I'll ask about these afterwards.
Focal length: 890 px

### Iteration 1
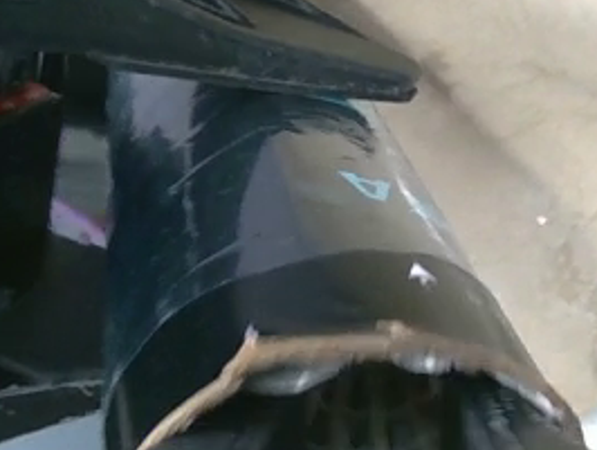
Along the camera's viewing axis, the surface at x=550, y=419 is 10.6 cm out.
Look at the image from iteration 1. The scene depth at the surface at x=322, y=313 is 10.5 cm.

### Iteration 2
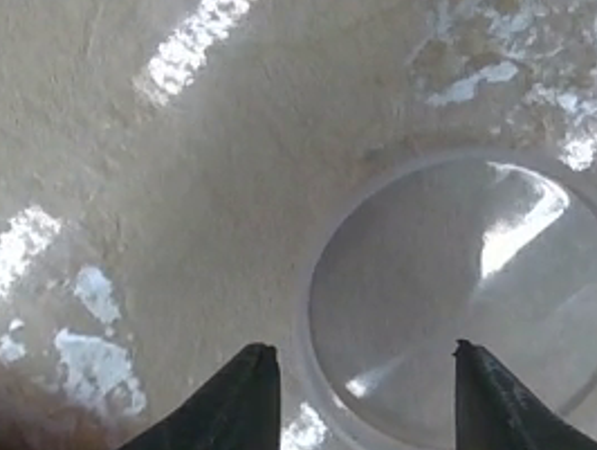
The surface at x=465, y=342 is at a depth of 15.3 cm.
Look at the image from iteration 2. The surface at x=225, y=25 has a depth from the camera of 15.4 cm.
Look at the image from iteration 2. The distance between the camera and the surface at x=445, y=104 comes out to 15.5 cm.
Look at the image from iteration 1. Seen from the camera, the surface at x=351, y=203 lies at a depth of 13.1 cm.
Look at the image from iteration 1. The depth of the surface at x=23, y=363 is 19.1 cm.
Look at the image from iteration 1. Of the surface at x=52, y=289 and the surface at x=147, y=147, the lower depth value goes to the surface at x=147, y=147.
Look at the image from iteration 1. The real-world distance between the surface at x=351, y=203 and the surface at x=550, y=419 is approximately 4.3 cm.
